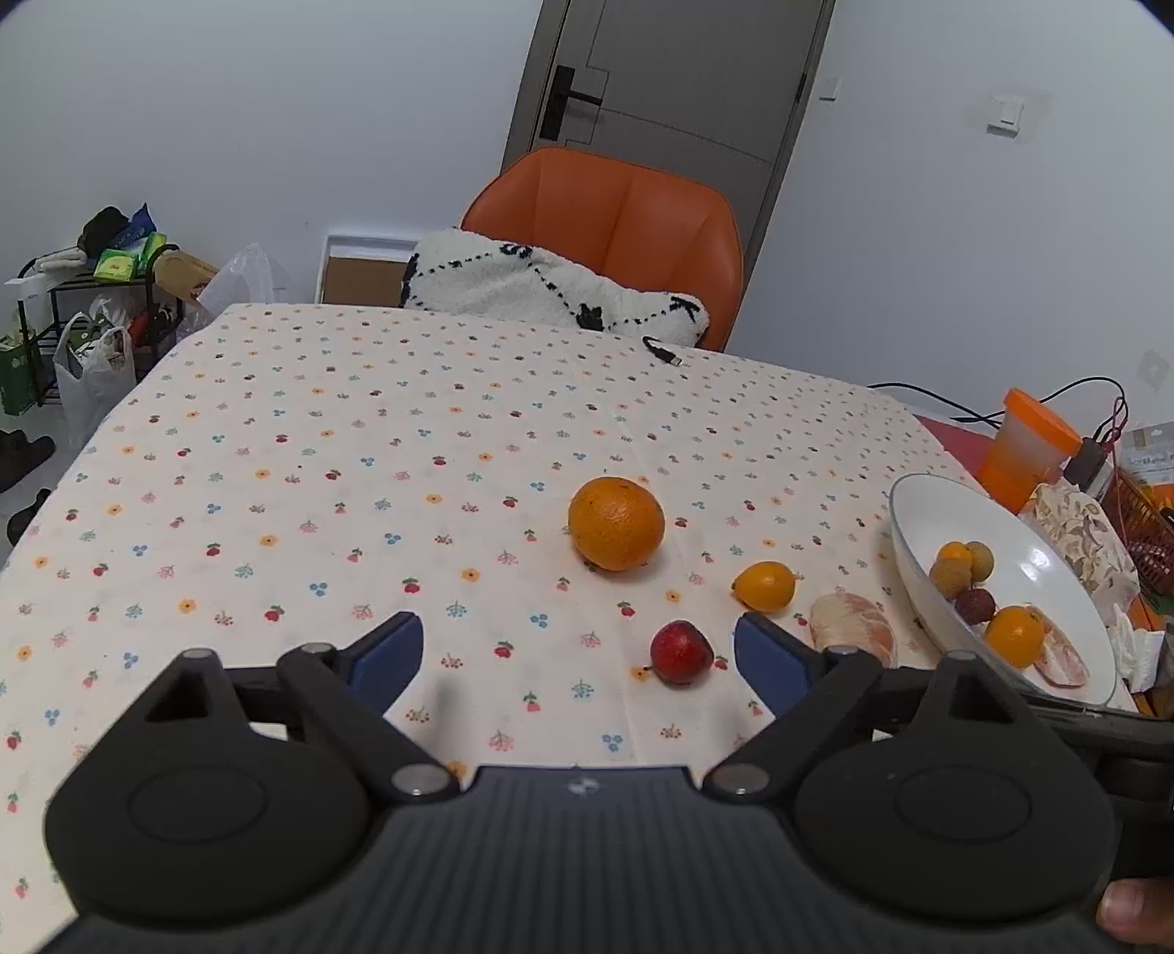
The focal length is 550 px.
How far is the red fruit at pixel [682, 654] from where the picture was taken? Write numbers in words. nineteen centimetres
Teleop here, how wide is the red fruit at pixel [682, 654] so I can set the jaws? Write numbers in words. two centimetres
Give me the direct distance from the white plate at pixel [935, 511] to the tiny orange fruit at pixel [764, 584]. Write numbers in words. nineteen centimetres
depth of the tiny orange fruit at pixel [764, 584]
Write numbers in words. twenty-three centimetres
